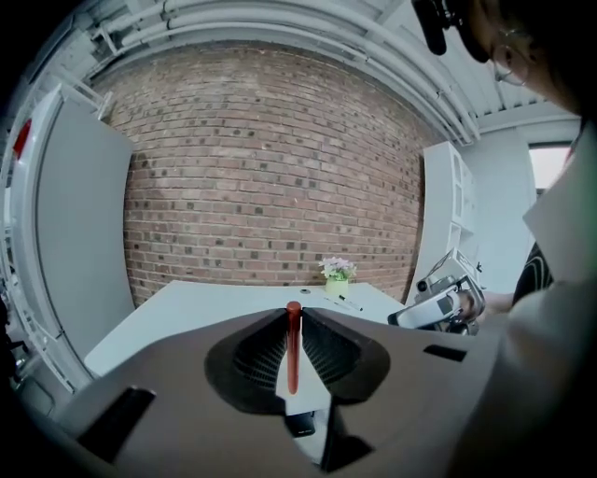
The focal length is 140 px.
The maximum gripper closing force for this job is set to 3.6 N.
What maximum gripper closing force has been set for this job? The maximum gripper closing force is set to 3.6 N.
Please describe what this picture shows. A gripper with dark fingers holds a slim reddish object upright in front of a white table, with a brick wall behind and a person partly visible at the right.
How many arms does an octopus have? Eight arms
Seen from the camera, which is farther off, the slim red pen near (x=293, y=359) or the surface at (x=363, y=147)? surface at (x=363, y=147)
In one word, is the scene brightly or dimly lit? Brightly
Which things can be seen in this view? In view are a gripper, a slim reddish object, a white table, a pot of flowers, a brick wall, white pipes, another gripper-like device and part of a person.
